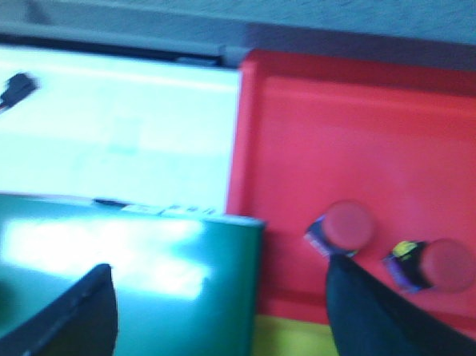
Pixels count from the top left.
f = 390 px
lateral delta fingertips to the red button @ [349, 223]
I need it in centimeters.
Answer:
9.2 cm to the right
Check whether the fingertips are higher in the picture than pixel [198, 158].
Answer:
no
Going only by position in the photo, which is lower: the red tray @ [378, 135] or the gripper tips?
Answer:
the gripper tips
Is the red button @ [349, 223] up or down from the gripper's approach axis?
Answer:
down
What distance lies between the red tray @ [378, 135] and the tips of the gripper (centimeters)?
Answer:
approx. 32.0 cm
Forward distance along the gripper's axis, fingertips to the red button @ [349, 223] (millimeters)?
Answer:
approx. 164 mm
